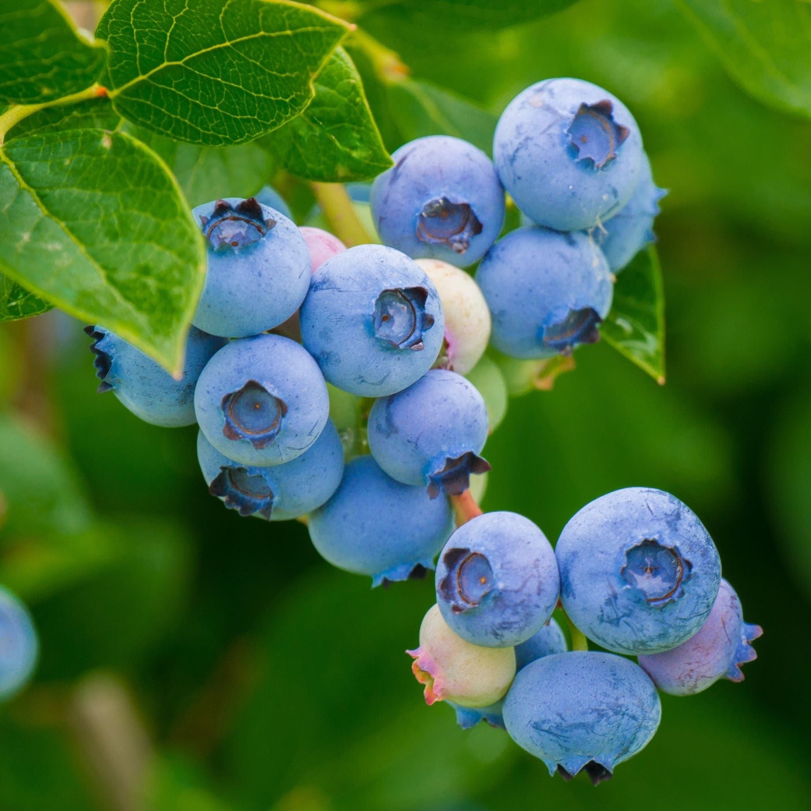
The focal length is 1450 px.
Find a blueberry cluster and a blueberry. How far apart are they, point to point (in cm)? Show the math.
Blueberry cluster: pixel (418, 419), depth ≈ 14.9 cm
Blueberry: pixel (638, 570), depth ≈ 14.2 cm
Gap across the image ≈ 2.6 cm
Depth gap = 14.9 - 14.2 = 0.7 cm
Total distance = √(gap across the image² + depth gap²) = √(2.6² + 0.7²) = 2.7 cm
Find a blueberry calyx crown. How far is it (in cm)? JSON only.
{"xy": [235, 224], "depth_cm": 14.0}
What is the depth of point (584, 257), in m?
0.17
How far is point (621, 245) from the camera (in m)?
0.18
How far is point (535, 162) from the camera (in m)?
0.16
